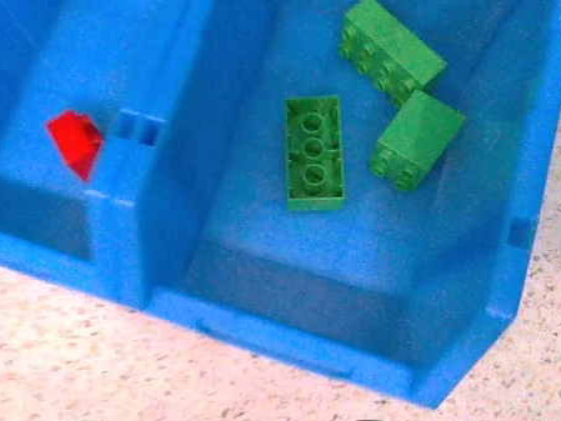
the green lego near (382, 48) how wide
3.4 cm
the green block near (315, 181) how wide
3.1 cm
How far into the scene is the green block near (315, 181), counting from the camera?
28.7 cm
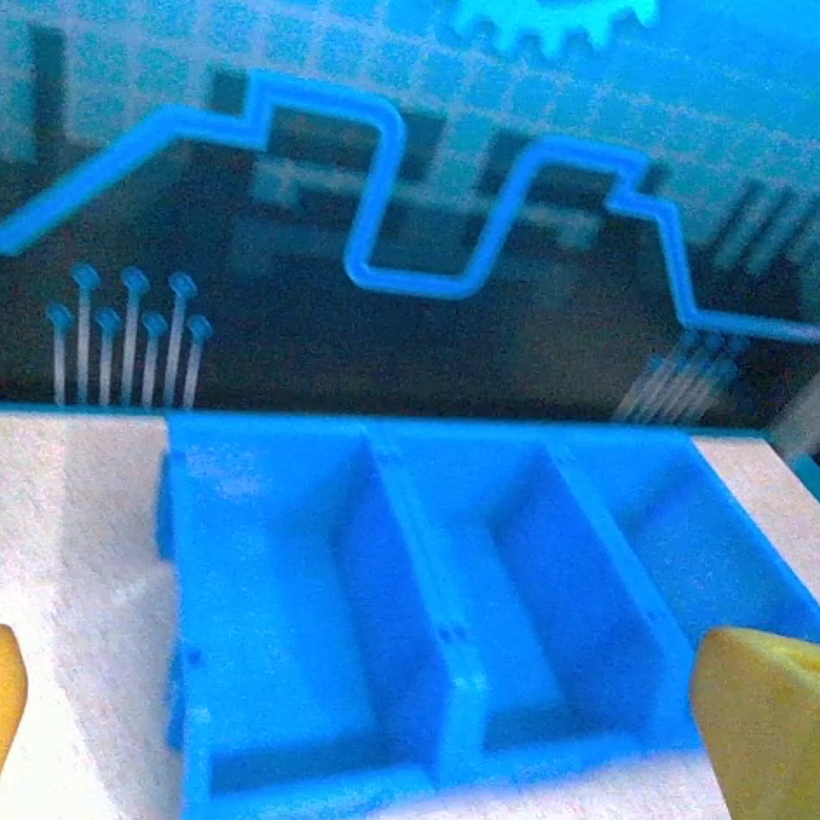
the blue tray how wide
25.2 cm
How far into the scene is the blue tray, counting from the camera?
39.7 cm
